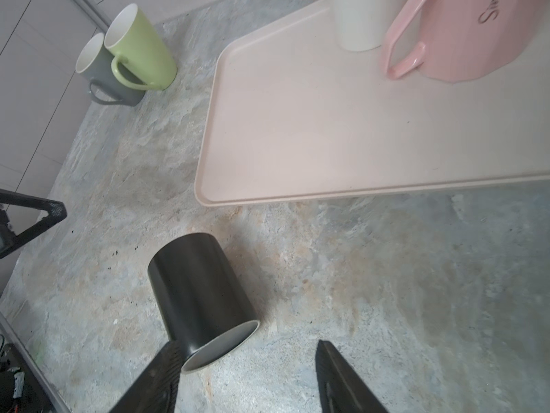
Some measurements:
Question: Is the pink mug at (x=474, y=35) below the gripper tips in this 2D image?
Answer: no

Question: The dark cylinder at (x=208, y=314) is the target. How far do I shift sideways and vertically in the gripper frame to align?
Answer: 3.6 cm to the left, 7.4 cm down

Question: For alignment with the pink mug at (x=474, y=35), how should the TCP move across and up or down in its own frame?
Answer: 18.1 cm to the right, 12.8 cm up

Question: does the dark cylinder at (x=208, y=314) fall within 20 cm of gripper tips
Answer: yes

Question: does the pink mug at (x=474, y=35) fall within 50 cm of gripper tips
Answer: yes

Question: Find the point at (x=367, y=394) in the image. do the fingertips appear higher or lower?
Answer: higher

